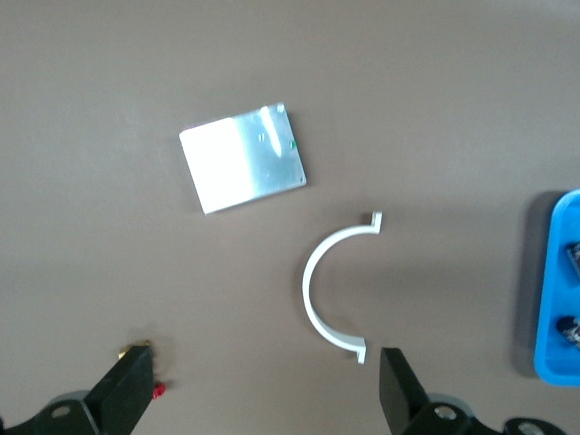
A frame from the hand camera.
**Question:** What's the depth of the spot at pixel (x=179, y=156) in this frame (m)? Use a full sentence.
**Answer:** The distance between the lens and the spot at pixel (x=179, y=156) is 0.501 meters.

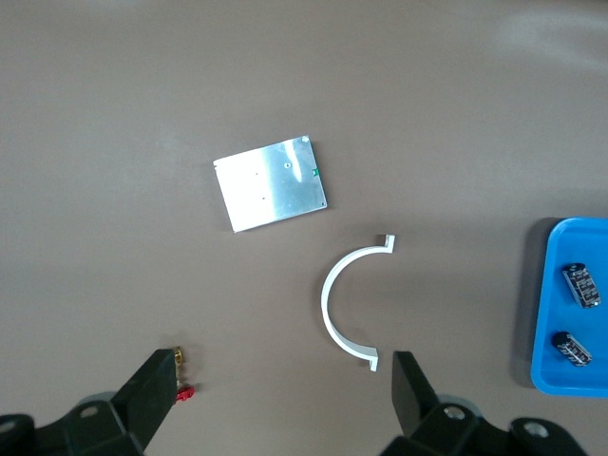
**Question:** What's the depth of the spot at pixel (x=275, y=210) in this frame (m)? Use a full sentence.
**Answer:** The distance between the lens and the spot at pixel (x=275, y=210) is 0.493 meters.

